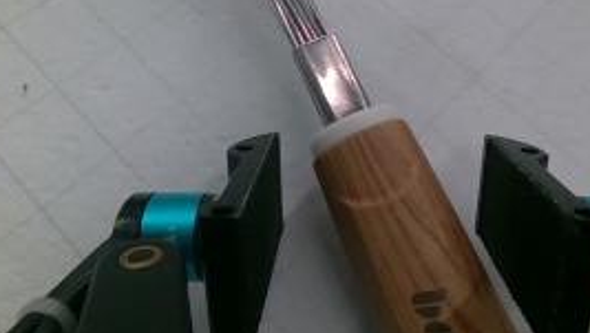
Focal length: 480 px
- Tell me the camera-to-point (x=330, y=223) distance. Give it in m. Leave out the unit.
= 0.111
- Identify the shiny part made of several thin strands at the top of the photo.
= It is the bundle of metal wires of a kitchen utensil, likely a whisk.
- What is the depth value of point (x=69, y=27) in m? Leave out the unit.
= 0.128
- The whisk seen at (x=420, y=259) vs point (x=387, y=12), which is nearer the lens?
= whisk seen at (x=420, y=259)
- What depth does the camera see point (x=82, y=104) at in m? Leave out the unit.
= 0.121
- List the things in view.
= A wooden-handled utensil with metal wires and a black gripper with teal parts are in view, over a pale surface with faint lines.
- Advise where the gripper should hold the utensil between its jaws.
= By its thick handle.
